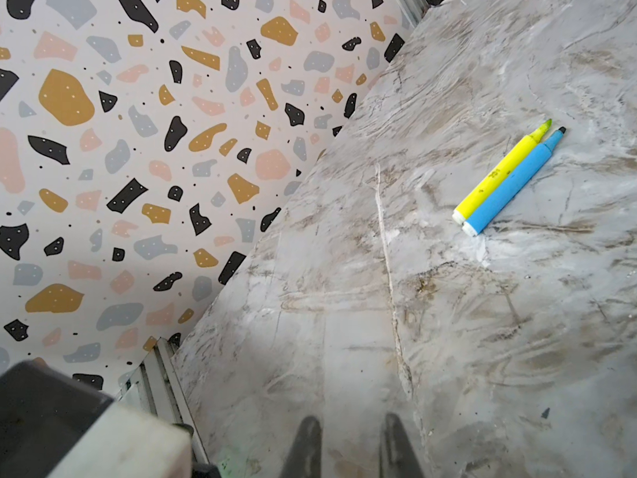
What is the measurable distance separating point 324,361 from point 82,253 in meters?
0.397

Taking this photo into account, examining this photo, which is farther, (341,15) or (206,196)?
(341,15)

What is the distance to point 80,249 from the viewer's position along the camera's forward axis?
1.881ft

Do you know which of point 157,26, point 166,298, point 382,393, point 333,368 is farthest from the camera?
point 166,298

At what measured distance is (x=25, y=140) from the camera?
0.522 meters

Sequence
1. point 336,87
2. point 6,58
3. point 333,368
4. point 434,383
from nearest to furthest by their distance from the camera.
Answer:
point 434,383
point 333,368
point 6,58
point 336,87

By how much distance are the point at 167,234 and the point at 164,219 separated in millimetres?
24

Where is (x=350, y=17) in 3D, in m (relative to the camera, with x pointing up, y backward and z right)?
(0.381, -0.688, 0.061)

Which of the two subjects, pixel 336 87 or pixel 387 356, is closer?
pixel 387 356

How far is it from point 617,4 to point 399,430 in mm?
492

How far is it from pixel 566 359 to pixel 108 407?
0.818 ft

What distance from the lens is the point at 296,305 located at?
0.457 metres

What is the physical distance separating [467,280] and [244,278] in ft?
1.130

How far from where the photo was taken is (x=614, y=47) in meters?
0.343

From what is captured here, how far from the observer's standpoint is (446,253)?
1.144 feet

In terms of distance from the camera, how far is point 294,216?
57.9cm

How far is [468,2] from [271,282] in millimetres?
518

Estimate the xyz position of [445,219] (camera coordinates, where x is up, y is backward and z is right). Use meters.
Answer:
(0.018, -0.372, 0.125)

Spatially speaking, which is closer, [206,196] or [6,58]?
[6,58]

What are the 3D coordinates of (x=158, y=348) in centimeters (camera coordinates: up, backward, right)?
(-15.4, -63.0, -24.1)

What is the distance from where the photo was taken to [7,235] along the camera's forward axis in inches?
21.01

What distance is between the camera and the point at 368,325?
366 millimetres

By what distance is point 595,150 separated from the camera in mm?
299
